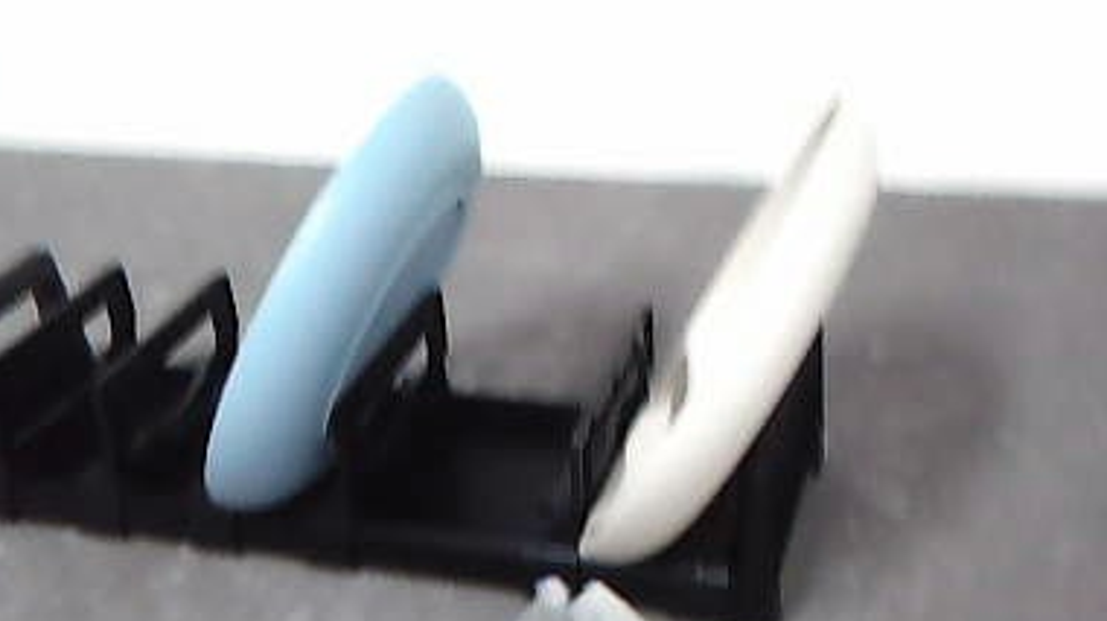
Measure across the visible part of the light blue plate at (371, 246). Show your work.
Real span ≈ 18.2 cm
Edge pixels: (217, 503), (463, 100)
Span in pixels = √((463 − 217)² + (503 − 100)²) = 472 px
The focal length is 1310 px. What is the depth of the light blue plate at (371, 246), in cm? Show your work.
Depth = focal length × real span ÷ span in pixels = 1310 × 18.2 ÷ 472 = 50.5 cm
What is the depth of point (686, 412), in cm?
42.4
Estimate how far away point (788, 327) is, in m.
0.417
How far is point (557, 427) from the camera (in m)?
0.600
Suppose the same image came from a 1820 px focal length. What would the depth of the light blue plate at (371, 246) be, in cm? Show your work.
Depth = focal length × real span ÷ span in pixels = 1820 × 18.2 ÷ 472 = 70.2 cm
